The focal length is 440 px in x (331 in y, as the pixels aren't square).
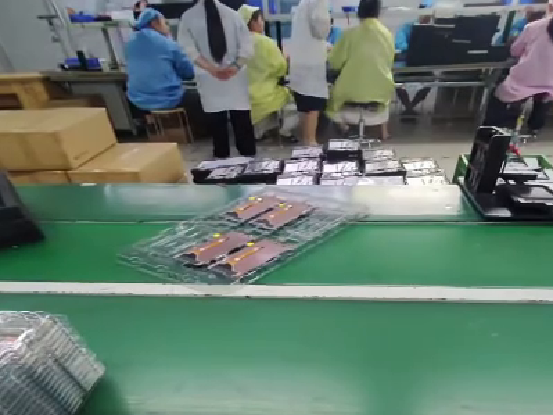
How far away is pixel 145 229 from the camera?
3.175 ft

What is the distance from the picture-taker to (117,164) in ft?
7.15

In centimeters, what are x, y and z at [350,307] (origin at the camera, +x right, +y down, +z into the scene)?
(11.1, 19.2, 63.1)

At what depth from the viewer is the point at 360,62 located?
3.63 m

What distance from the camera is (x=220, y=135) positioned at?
3840mm

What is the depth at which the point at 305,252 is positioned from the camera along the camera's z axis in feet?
2.64

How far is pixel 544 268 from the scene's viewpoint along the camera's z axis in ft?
2.40

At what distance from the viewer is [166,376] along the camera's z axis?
0.49 m

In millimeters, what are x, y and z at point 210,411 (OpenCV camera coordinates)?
(-77, 293, 427)

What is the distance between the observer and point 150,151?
2287 millimetres

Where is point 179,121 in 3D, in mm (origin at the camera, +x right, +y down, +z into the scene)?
(-777, -863, 4117)

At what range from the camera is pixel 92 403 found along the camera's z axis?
45.5cm
